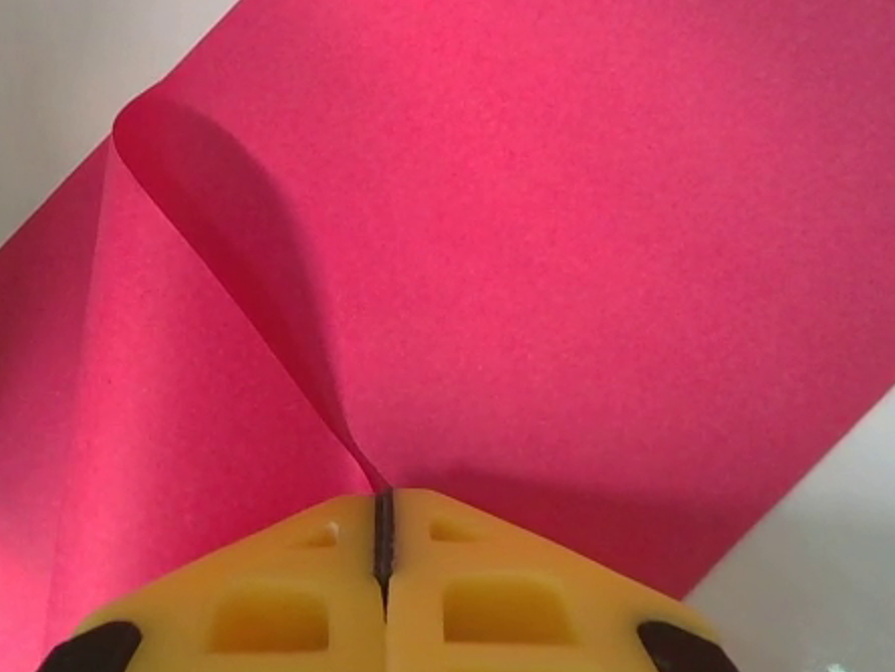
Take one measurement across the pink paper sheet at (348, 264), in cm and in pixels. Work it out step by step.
Real size ≈ 9.5 cm
Edge pixels: (165, 80), (677, 593)
Size in the image = √((677 − 165)² + (593 − 80)²) = 725 px
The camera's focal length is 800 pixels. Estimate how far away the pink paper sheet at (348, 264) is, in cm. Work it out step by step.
Depth = focal length × real size ÷ size in the image = 800 × 9.5 ÷ 725 = 10.5 cm
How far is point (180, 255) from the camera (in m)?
0.105
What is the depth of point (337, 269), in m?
0.106
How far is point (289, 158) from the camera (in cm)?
11.0
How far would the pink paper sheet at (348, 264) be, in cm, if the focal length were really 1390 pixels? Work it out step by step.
Depth = focal length × real size ÷ size in the image = 1390 × 9.5 ÷ 725 = 18.2 cm
